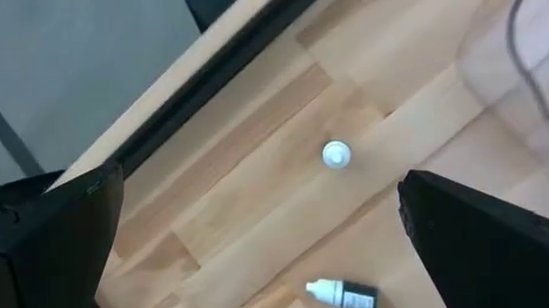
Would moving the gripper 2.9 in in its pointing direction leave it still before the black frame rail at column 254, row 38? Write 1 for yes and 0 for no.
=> 1
